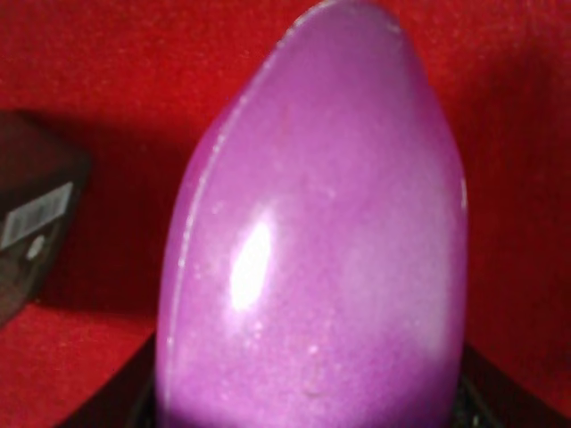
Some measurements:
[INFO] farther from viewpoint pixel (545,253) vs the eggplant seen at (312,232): Pixel (545,253)
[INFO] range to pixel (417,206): 2.8 in
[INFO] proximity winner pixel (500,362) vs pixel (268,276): Pixel (268,276)
